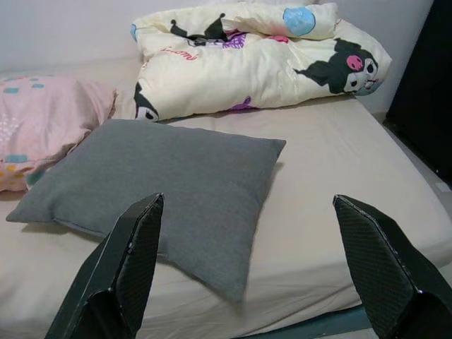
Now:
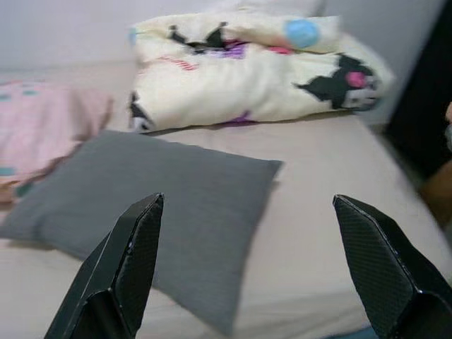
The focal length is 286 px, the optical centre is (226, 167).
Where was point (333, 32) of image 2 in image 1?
[330, 19]
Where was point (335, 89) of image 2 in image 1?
[333, 73]
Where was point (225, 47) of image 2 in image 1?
[225, 38]
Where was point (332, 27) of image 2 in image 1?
[329, 14]
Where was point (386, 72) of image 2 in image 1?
[383, 54]
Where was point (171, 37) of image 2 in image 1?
[172, 30]
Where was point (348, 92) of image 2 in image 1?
[347, 75]
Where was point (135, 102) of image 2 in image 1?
[139, 92]
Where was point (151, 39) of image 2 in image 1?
[153, 33]
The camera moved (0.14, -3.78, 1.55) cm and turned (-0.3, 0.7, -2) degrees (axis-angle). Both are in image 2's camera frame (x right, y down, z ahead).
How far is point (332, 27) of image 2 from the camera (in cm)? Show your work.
Same point in image 1: (329, 14)
Lens distortion: small
With the camera's turn undone = (329, 14) rotated by (0.3, -0.7, 2) degrees = (331, 16)
Disparity in y = 16 - 27 = -11 px
Pixels from centre = 16 - 167 = -151 px
Depth = (focal length * move down - pixels from centre * move ahead) / disparity = (286 * (-3.78) - (-151) * 1.55) / (-11) = (-1081.08 - (-234.05)) / (-11) = -847.03 / (-11) = 77.0 cm
